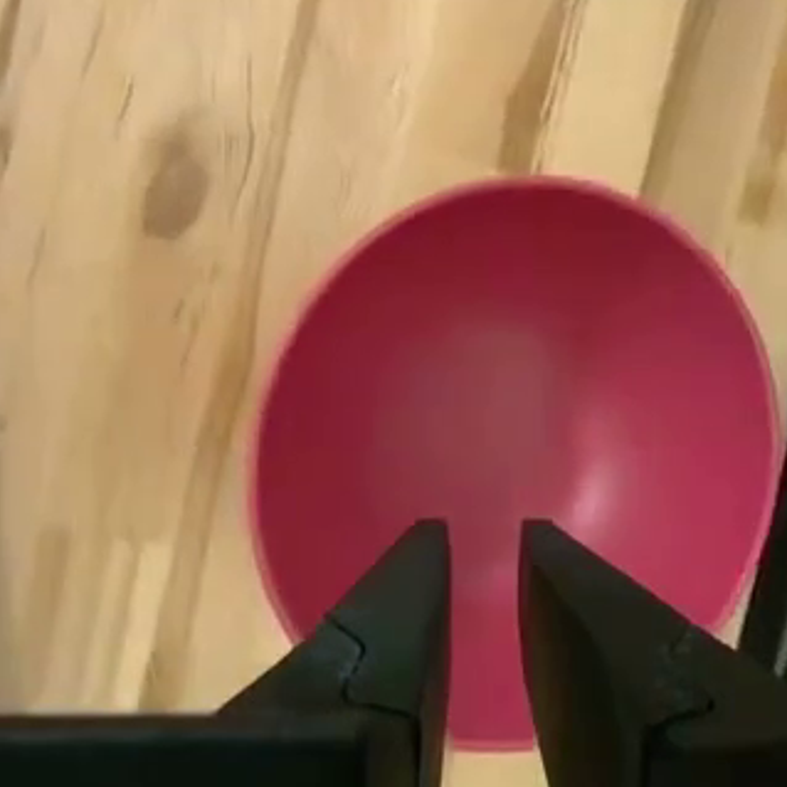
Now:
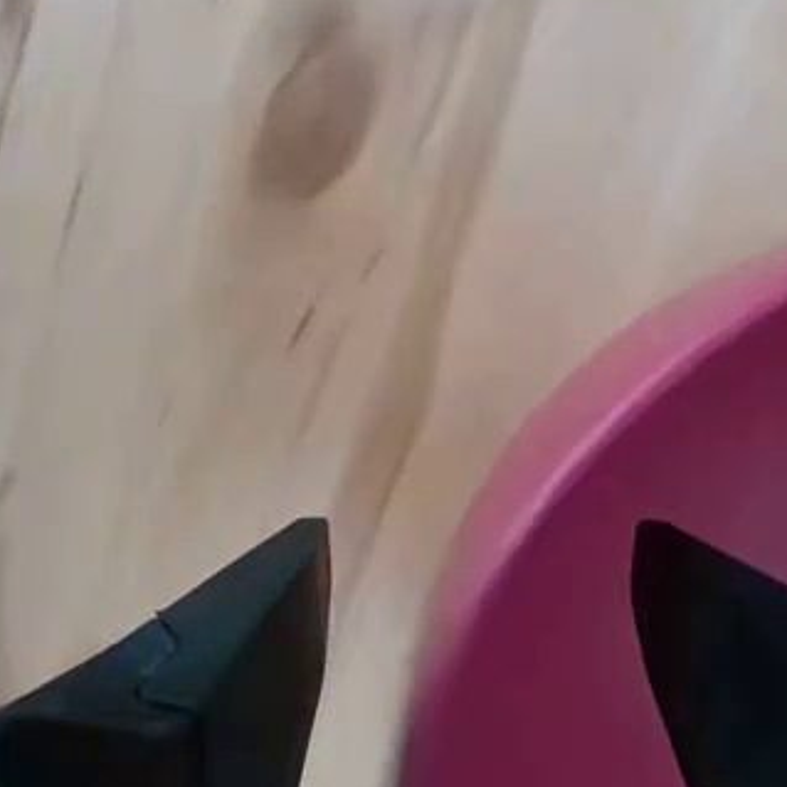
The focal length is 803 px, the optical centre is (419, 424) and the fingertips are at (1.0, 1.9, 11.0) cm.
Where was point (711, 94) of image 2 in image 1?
[391, 171]
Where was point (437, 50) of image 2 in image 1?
[240, 156]
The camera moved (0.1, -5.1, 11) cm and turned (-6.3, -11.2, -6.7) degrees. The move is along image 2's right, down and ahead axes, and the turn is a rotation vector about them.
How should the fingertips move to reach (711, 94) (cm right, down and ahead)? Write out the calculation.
Same point in image 1: (391, 171)
Lens distortion: small
Corrected for the turn = (391, 171) rotated by (6.3, 11.2, 6.7) degrees = (588, 73)
Disparity in x = 588 - 711 = -123 px
Pixels from centre = 588 - 419 = 169 px
Depth = (focal length * move right - pixels from centre * move ahead) / disparity = (803 * 0.1 - 169 * 11) / (-123) = (80.3 - 1859) / (-123) = -1778.7 / (-123) = 14.5 cm
Right of the camera = (x - centre x) * depth / focal length = (711 - 419) * 14.5 / 803 = 5.3 cm
Down from the camera = (y - centre y) * depth / focal length = (94 - 424) * 14.5 / 803 = -6.0 cm
From the fingertips = (right, down, depth) - fingertips = (5.3, -6.0, 14.5) - (1.0, 1.9, 11.0) = (4.3, -7.9, 3.5) cm
If I closed now, would that point be between the fingertips? no
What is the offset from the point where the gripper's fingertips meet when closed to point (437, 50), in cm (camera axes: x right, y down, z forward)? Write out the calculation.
Same point in image 1: (240, 156)
Lens distortion: small
Corrected for the turn = (240, 156) rotated by (6.3, 11.2, 6.7) degrees = (434, 50)
Disparity in x = 434 - 437 = -3 px, too small to triangulate
Depth: about 13.6 cm
Right of the camera = (x - centre x) * depth / focal length = (437 - 419) * 13.6 / 803 = 0.3 cm
Down from the camera = (y - centre y) * depth / focal length = (50 - 424) * 13.6 / 803 = -6.3 cm
From the fingertips = (right, down, depth) - fingertips = (0.3, -6.3, 13.6) - (1.0, 1.9, 11.0) = (-0.7, -8.2, 2.6) cm
If I closed now, would that point be between the fingertips? no
